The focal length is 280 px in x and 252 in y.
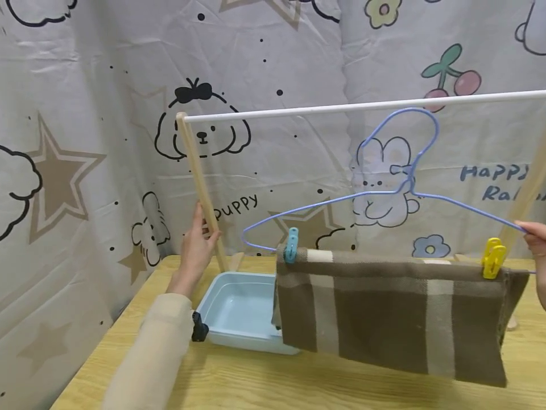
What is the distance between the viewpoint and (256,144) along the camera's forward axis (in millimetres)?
654

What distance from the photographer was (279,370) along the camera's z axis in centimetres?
50.1

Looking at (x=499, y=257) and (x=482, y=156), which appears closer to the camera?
(x=499, y=257)

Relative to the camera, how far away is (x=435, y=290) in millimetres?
347

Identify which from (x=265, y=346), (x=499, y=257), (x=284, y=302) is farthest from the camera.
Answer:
(x=265, y=346)

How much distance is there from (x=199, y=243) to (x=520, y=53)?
722 mm

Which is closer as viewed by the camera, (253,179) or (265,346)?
(265,346)

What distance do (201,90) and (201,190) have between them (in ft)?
0.826

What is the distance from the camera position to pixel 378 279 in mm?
358

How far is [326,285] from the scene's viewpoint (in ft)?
1.251

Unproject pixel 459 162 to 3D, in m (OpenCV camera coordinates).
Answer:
(0.415, -0.107, 0.626)

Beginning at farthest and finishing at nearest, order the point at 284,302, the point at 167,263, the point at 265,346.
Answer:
the point at 167,263
the point at 265,346
the point at 284,302

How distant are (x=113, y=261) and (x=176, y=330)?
32.9 cm

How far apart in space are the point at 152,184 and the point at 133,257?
21.8cm

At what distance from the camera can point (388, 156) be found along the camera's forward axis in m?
0.644

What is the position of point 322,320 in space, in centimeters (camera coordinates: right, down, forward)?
(7.2, 18.4, 40.2)

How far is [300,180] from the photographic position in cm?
67.6

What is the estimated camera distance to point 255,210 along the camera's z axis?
74.1cm

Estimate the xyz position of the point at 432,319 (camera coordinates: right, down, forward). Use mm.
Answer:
(202, 162, 356)

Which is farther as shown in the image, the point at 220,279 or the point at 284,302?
the point at 220,279

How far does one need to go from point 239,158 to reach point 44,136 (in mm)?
371

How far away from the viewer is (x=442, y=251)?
28.60 inches

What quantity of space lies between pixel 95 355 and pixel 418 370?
58.8cm
